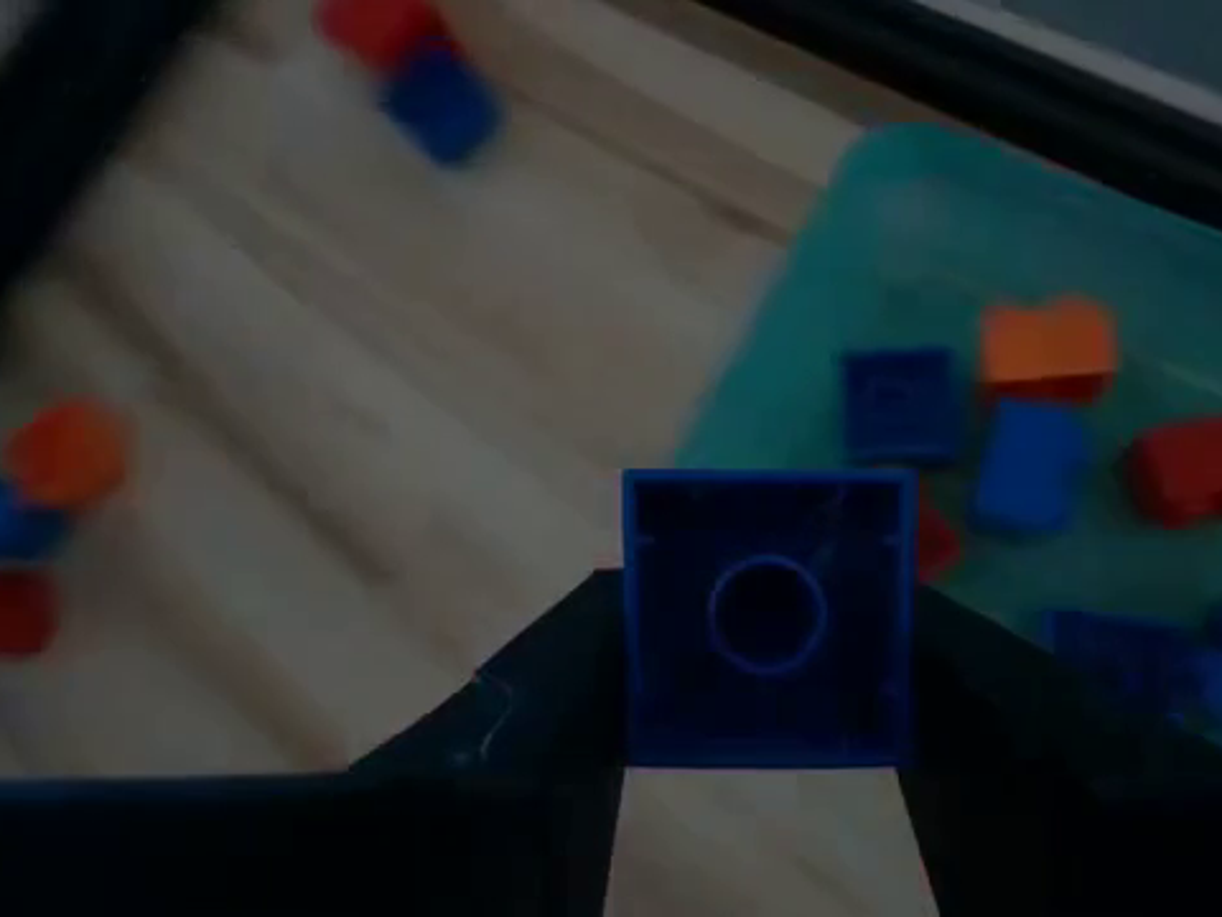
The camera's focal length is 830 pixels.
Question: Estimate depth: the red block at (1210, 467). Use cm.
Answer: 20.3 cm

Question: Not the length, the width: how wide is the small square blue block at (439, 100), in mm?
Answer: 40 mm

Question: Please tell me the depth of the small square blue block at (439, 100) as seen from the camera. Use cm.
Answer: 31.1 cm

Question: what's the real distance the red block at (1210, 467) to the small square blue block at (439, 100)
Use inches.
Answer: 11.1 in

